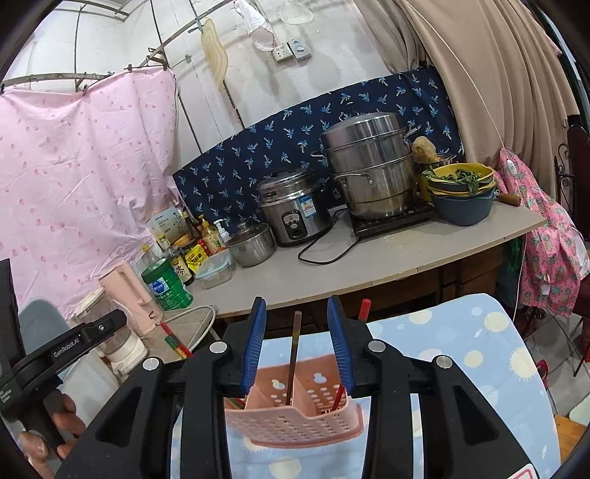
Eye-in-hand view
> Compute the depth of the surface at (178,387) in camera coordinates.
I'd say 61 mm.
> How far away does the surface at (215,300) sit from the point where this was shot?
The surface at (215,300) sits about 719 mm away.
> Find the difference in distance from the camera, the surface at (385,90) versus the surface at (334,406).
Looks like 504 mm.
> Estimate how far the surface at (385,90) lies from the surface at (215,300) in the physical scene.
~1091 mm
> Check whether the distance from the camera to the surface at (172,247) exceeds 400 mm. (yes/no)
yes
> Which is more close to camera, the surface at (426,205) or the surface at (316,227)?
Should be the surface at (426,205).
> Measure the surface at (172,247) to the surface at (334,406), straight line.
They're about 907 mm apart.
